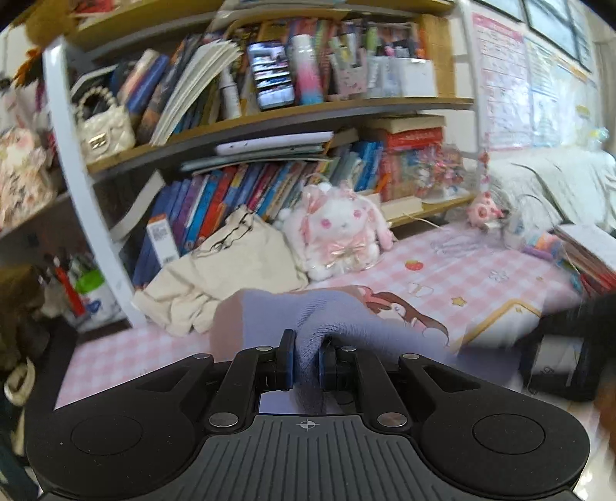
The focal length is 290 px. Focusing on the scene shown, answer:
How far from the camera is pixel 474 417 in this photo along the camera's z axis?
5.4 cm

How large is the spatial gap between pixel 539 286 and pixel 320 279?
437mm

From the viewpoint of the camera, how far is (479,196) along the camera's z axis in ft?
2.160

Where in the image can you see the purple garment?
(346, 315)

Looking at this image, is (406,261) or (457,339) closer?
(457,339)

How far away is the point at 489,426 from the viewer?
0.050 m

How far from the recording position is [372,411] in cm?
6.2

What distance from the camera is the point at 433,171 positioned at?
2.222 feet

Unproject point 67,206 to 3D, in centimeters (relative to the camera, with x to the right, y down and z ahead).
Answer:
(-67.2, -16.6, 57.7)

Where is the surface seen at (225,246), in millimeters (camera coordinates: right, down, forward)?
(-166, -38, 557)

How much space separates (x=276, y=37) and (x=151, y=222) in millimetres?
449

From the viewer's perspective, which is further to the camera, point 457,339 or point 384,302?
point 384,302

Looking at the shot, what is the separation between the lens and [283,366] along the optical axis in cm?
9.5

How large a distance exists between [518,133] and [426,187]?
101.4cm

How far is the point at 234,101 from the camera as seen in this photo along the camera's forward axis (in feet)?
1.540

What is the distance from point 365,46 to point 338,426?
2.018 ft

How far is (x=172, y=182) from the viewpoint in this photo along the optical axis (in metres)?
0.530

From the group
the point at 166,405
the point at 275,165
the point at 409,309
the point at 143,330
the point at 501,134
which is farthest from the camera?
the point at 501,134
